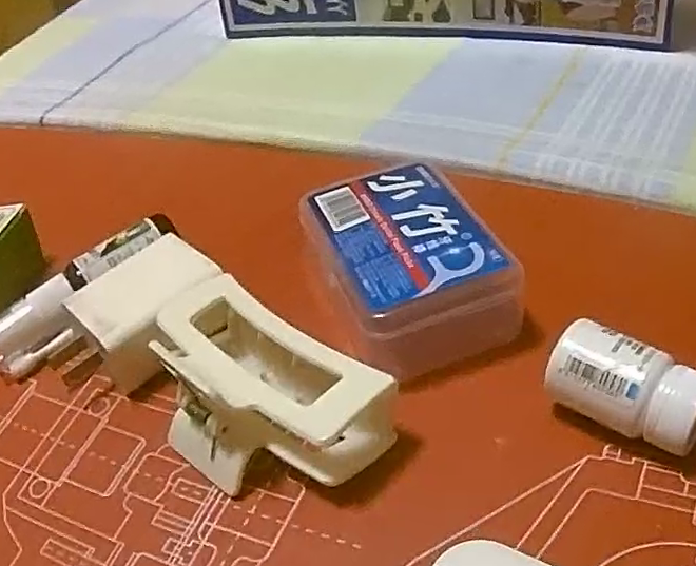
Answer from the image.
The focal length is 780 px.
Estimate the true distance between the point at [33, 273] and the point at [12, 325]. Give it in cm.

5.6cm

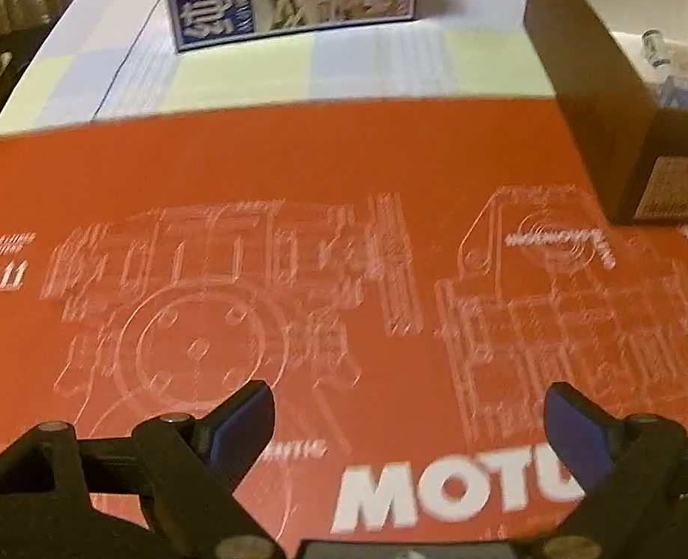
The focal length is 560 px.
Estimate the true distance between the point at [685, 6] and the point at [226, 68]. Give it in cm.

56.6cm

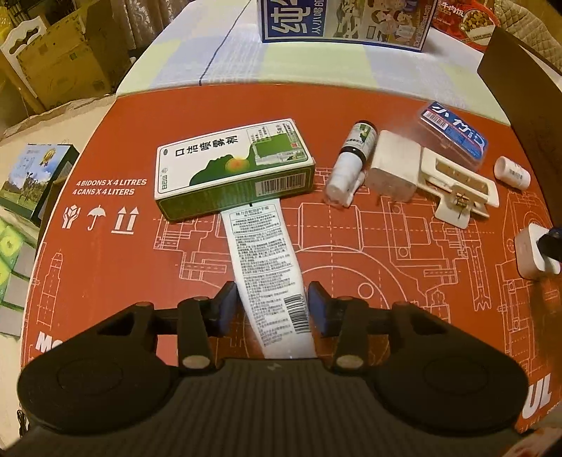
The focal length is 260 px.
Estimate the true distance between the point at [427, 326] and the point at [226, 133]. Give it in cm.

18.3cm

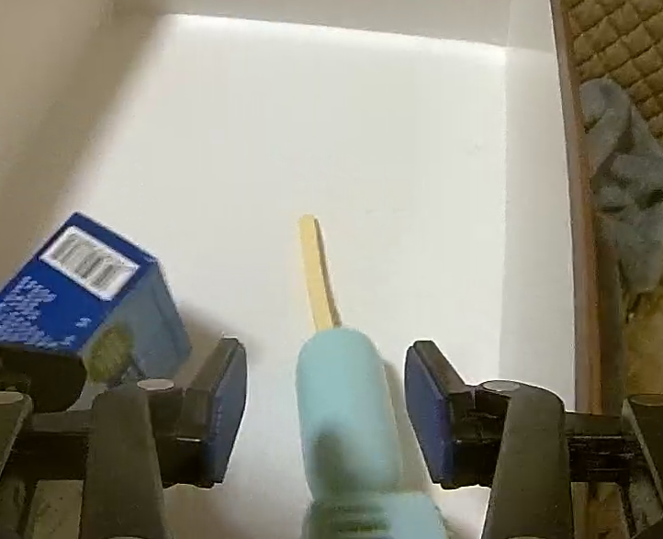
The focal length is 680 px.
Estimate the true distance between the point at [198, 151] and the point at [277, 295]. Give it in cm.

9.1cm

